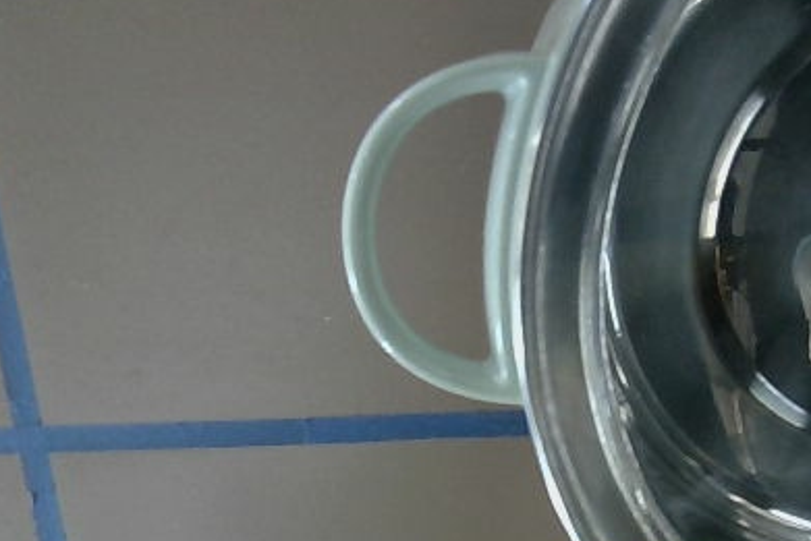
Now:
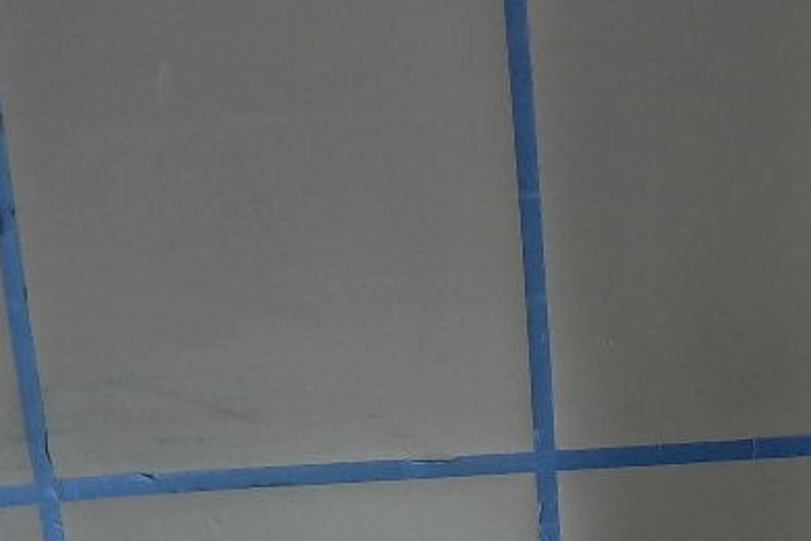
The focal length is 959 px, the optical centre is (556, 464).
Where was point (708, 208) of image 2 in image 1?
[211, 101]
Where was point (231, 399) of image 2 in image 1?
out of view
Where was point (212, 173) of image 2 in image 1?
out of view
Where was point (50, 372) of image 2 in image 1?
out of view
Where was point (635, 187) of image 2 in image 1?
[102, 65]
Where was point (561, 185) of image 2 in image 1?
out of view
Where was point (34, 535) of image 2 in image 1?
out of view
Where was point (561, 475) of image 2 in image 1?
[53, 457]
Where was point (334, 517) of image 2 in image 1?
out of view
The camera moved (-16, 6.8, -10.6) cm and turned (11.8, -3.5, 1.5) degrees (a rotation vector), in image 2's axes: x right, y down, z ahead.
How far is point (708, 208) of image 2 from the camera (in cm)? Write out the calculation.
Same point in image 1: (211, 101)
Lens distortion: small
Corrected for the turn = (211, 101) rotated by (-11.8, 3.5, -1.5) degrees = (286, 326)
Parallax in x = 286 - 708 = -422 px
Pixels from centre = 286 - 556 = -270 px
Depth = (focal length · move right - pixels from centre · move ahead) / parallax = (959 · (-16) - (-270) · (-10.6)) / (-422) = (-15344 - 2862) / (-422) = -18206 / (-422) = 43.1 cm
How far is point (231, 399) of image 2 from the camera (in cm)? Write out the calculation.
Same point in image 1: out of view, so can't triangulate
Depth by eye ≈ 45.0 cm
